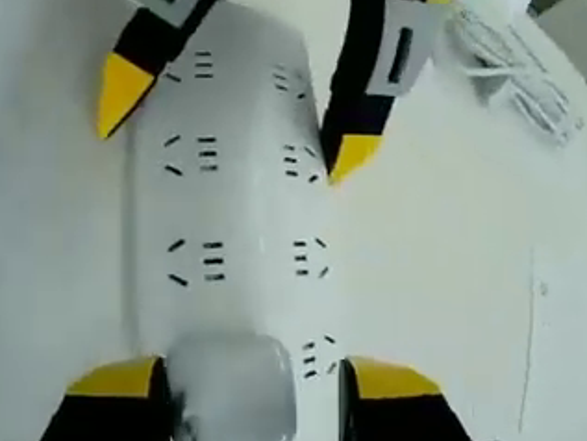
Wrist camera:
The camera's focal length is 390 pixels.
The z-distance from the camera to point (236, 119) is 17 centimeters.
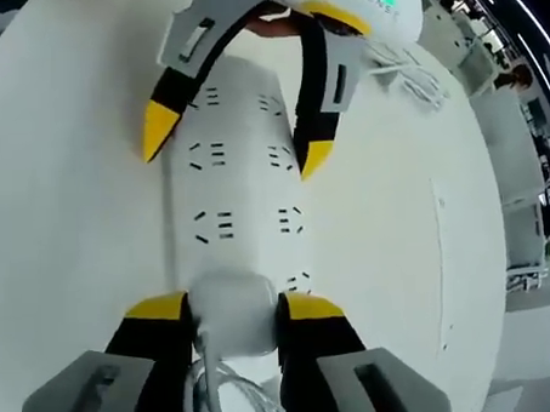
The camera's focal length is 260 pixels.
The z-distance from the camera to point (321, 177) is 24 centimeters.
